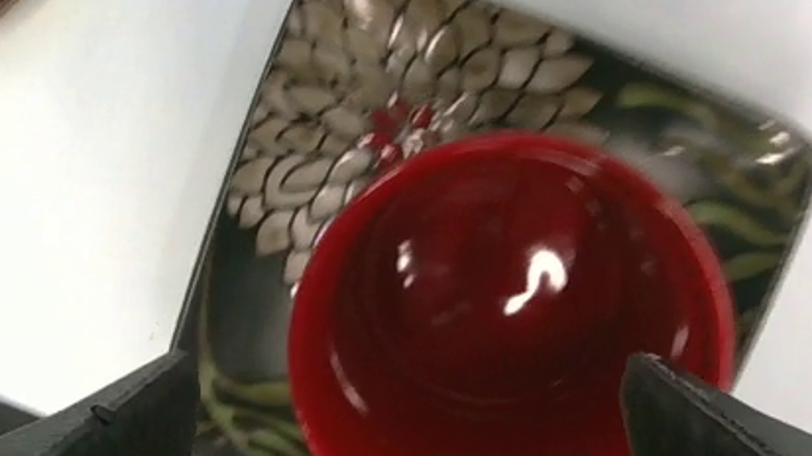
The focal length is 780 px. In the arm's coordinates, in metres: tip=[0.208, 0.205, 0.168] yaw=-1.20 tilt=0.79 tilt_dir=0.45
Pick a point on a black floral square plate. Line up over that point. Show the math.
Black floral square plate: at (366, 101)
Spot straight below the gripper: (438, 284)
Offset right in the picture: about -0.026 m
Offset up in the picture: about 0.065 m
Picture right, in the arm's axes = (cos(yaw), sin(yaw)) = (cos(-1.20), sin(-1.20)) = (0.362, -0.932)
Picture up, in the arm's axes = (-sin(yaw), cos(yaw)) = (0.932, 0.362)
Move = offset right * picture right + offset up * picture up = -0.026 * (0.362, -0.932) + 0.065 * (0.932, 0.362) = (0.051, 0.048) m
New position = tip + move = (0.208, 0.205) + (0.051, 0.048) = (0.259, 0.253) m
Distance to move = sqrt(0.051^2 + 0.048^2) = 0.070 m
Lined up before moving (within 0.02 m)? 0.070 >= 0.02, so no
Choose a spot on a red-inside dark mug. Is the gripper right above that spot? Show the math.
Red-inside dark mug: at (504, 337)
Spot straight below the gripper: (438, 284)
Offset right in the picture: about 0.023 m
Offset up in the picture: about -0.019 m
Picture right, in the arm's axes = (cos(yaw), sin(yaw)) = (cos(-1.20), sin(-1.20)) = (0.362, -0.932)
Picture up, in the arm's axes = (-sin(yaw), cos(yaw)) = (0.932, 0.362)
Move = offset right * picture right + offset up * picture up = 0.023 * (0.362, -0.932) + (-0.019) * (0.932, 0.362) = (-0.009, -0.028) m
New position = tip + move = (0.208, 0.205) + (-0.009, -0.028) = (0.199, 0.177) m
Distance to move = sqrt((-0.009)^2 + (-0.028)^2) = 0.029 m
Lined up (within 0.02 m)? 0.029 >= 0.02, so no
